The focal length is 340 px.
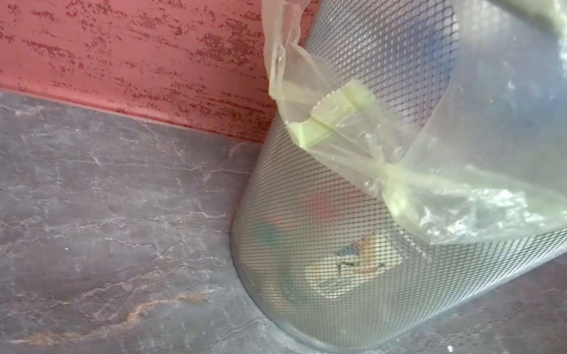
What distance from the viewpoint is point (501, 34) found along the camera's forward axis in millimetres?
149

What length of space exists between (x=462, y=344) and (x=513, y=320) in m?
0.110

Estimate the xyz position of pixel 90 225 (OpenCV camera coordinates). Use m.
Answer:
(-0.198, 0.045, 0.319)

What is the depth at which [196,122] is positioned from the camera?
523mm

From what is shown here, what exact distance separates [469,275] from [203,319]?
20.9 cm

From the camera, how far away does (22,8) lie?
37.2cm

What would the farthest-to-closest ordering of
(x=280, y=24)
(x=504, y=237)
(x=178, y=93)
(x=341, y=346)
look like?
(x=178, y=93) → (x=341, y=346) → (x=280, y=24) → (x=504, y=237)

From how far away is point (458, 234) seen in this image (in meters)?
0.169

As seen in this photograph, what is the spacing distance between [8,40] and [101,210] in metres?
0.250

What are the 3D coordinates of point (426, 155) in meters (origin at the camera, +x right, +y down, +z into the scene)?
(0.059, -0.007, 0.173)

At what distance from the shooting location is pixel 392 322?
0.963ft

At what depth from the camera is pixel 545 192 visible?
6.29 inches

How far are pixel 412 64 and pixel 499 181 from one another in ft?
0.193

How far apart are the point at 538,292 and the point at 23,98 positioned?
744 mm

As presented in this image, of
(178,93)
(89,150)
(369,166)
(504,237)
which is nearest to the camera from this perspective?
(504,237)

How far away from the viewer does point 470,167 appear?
168mm

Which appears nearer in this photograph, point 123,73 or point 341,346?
point 341,346

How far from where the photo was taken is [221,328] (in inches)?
12.19

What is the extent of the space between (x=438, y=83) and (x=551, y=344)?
1.593ft

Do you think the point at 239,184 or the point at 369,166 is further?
the point at 239,184

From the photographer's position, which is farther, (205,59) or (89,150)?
(205,59)

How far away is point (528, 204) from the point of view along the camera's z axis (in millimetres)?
162

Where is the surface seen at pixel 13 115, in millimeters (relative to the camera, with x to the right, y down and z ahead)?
(-328, -74, 370)
